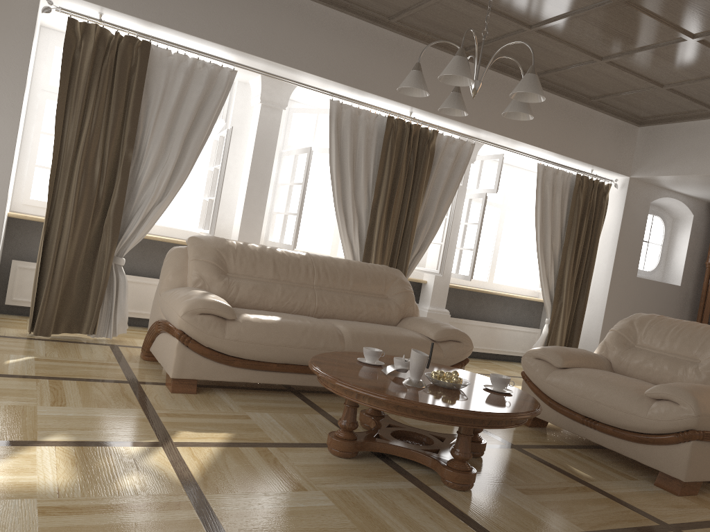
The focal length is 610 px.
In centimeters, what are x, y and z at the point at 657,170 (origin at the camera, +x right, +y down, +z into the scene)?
(317, -100, 645)

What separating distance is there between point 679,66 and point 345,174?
286cm

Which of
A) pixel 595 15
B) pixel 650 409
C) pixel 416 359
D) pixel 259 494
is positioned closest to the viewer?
pixel 259 494

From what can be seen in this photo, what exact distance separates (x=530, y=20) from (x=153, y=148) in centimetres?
297

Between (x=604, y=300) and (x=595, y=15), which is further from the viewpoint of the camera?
(x=604, y=300)

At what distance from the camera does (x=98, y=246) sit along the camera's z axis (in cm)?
451

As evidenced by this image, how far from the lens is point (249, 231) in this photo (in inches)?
211

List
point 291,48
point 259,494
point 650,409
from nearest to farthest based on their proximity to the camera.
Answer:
point 259,494, point 650,409, point 291,48

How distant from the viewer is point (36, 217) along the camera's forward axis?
4685 mm

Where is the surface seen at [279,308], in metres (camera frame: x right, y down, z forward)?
(-0.52, 0.29, 4.24)

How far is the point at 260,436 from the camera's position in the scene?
9.73 ft

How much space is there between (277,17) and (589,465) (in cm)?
381

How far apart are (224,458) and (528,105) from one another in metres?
2.26

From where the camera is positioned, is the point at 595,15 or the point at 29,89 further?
the point at 29,89

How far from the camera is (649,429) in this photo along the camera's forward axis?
336cm

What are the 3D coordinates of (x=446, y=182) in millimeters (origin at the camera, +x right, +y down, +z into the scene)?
(860, -788, 5802)

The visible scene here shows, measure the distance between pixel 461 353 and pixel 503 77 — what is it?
287 cm

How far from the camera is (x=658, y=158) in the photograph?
6461 millimetres

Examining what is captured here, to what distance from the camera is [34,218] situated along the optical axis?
468 cm

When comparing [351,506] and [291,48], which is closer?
[351,506]

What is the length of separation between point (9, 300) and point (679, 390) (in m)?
4.68

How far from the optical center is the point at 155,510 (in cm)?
203

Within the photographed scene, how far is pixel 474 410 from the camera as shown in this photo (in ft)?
8.43
